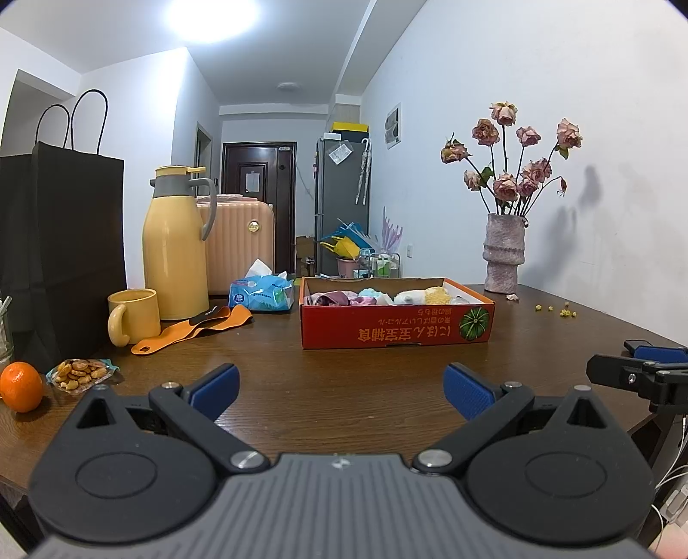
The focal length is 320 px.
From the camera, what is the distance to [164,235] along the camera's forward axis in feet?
1.779

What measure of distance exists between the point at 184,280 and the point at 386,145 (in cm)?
253.0

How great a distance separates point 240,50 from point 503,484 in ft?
11.908

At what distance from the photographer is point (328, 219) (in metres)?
3.315

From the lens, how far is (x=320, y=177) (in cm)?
321.3

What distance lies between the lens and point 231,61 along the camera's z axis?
2.722 metres

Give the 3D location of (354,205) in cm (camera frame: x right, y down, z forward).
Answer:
(12.6, -86.5, 331.8)

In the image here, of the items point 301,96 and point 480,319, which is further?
point 301,96

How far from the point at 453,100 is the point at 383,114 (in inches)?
54.35

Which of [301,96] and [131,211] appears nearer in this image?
[131,211]

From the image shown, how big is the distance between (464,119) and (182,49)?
2765 mm

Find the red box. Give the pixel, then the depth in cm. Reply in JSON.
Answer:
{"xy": [396, 327], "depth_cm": 49.1}

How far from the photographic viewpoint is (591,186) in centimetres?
70.1

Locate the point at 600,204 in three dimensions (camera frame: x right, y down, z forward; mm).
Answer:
(738, -236, 679)

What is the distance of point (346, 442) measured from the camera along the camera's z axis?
10.85 inches

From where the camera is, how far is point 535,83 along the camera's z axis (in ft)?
2.741

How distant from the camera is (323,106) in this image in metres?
4.327

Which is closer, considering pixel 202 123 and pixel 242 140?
pixel 202 123
